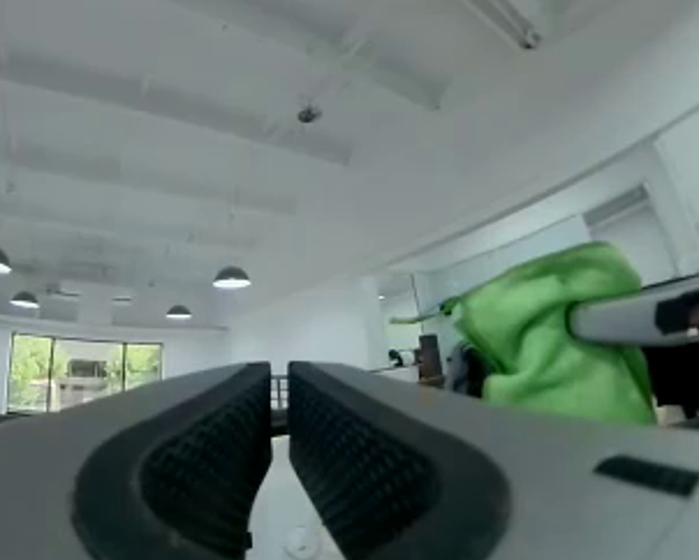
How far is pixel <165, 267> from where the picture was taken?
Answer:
5.46 m.
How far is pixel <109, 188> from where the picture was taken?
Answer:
3.55 m.
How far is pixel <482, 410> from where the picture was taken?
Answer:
0.08 m.
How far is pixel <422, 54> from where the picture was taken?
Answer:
2.82 m.
